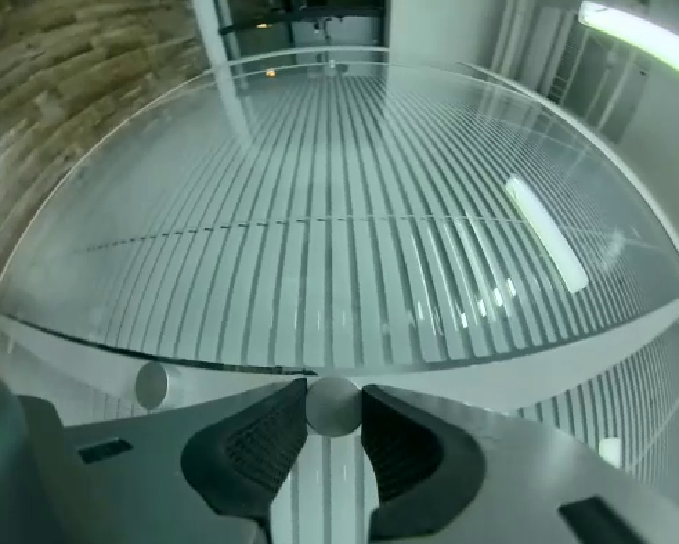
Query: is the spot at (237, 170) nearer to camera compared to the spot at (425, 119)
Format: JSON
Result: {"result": true}
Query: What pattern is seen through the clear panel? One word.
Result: Stripes
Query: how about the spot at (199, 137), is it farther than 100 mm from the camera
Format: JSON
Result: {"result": true}
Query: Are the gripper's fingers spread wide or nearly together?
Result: The gripper's fingers are nearly together, with a small round piece between their tips.
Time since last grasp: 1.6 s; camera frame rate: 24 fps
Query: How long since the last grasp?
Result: 1.6 s
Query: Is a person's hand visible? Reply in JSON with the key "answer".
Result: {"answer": "no"}
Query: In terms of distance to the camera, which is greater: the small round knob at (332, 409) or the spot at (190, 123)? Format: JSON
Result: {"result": "spot at (190, 123)"}
